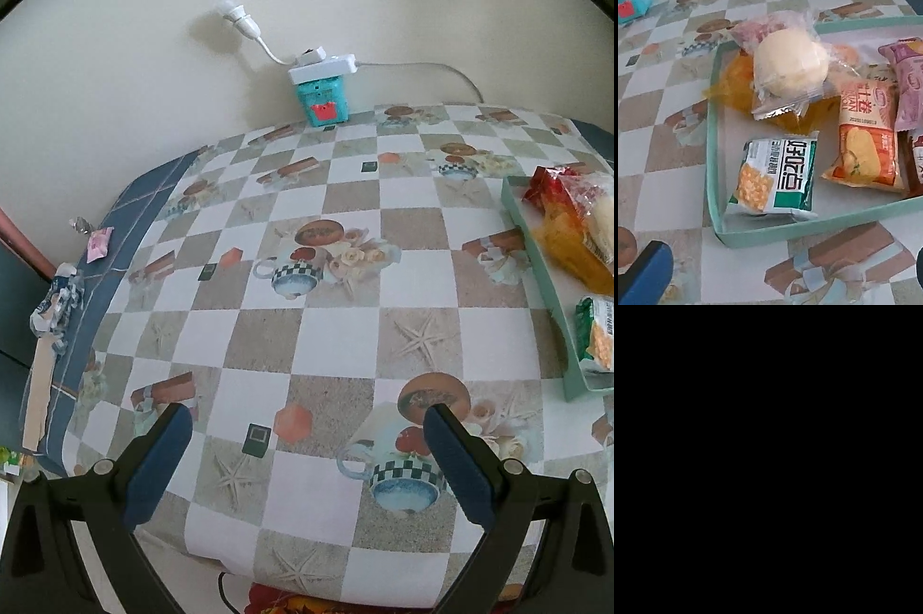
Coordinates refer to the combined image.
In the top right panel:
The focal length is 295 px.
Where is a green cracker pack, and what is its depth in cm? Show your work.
Position in the image: (775, 179)
Edge pixels: (739, 172), (812, 177)
Apparent size = sqrt((812 - 739)^2 + (177 - 172)^2) = 73 px
Actual size: about 5.3 cm
Distance from the camera = focal length * actual size / apparent size = 295 * 5.3 / 73 = 21.4 cm
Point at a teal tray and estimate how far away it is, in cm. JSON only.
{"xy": [709, 173], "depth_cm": 21.7}
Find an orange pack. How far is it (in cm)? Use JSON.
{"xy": [866, 138], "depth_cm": 21.2}
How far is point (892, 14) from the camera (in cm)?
37.8
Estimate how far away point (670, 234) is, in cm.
22.2
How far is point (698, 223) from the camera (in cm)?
22.6
